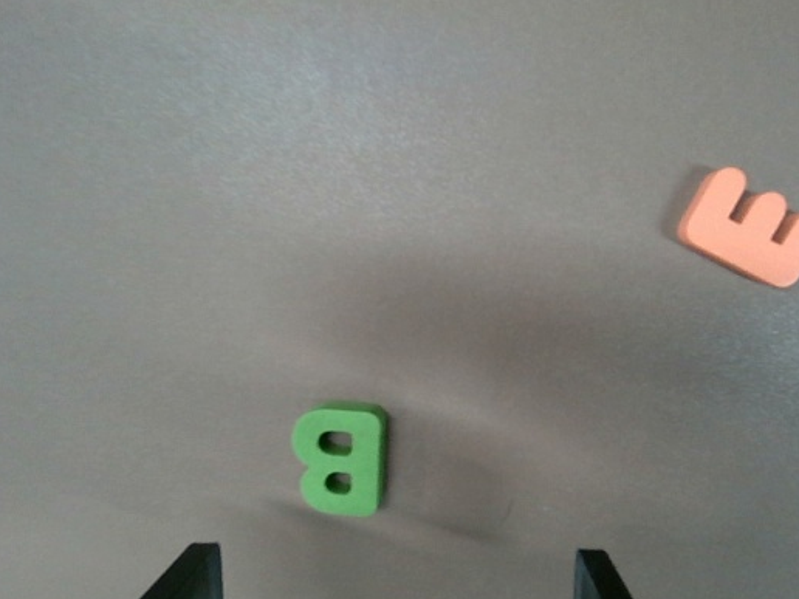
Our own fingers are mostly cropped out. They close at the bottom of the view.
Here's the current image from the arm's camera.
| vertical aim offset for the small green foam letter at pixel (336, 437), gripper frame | up: 3.7 cm |
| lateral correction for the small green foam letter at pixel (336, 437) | left: 1.8 cm |
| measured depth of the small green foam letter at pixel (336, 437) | 17.2 cm |
